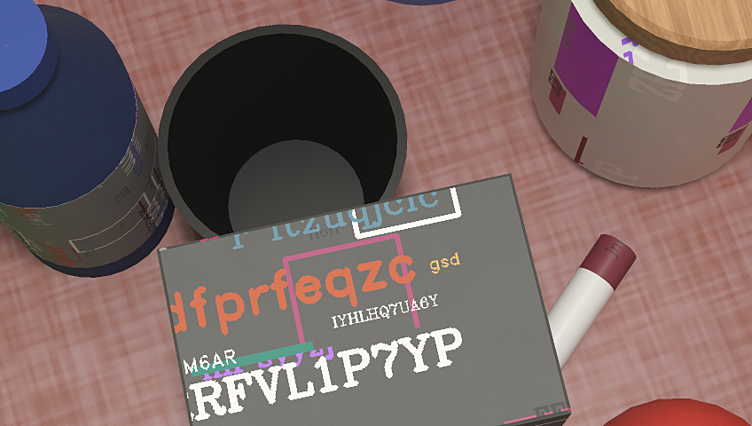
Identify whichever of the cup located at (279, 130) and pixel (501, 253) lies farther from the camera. the cup located at (279, 130)
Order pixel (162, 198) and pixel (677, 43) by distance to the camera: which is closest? pixel (677, 43)
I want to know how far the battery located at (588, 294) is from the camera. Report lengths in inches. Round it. 21 inches
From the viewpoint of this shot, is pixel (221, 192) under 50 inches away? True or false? true
